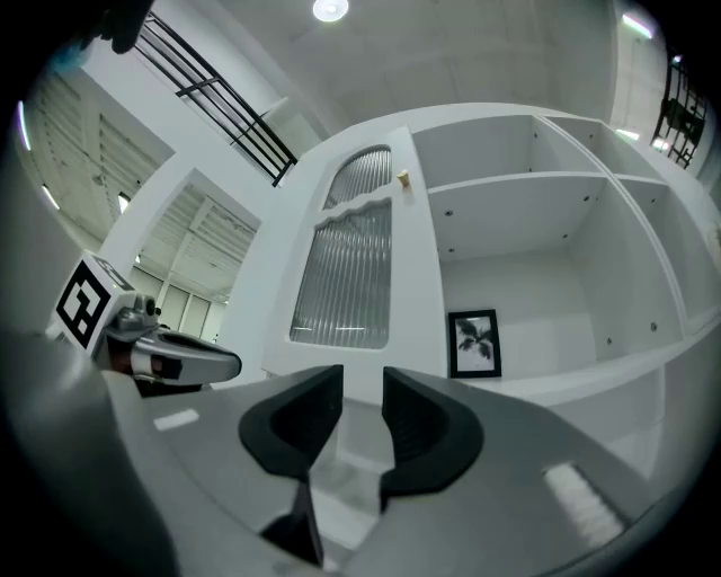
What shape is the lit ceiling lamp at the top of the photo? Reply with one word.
Round
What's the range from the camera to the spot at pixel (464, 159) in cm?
43.0 cm
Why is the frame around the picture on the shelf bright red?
It isn't red; the frame is black.
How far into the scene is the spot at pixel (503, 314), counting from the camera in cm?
32.4 cm
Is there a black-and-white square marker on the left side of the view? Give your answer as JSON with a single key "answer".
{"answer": "yes"}
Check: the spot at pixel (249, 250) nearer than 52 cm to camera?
no
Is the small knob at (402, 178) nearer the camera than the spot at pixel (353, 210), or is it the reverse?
the small knob at (402, 178)
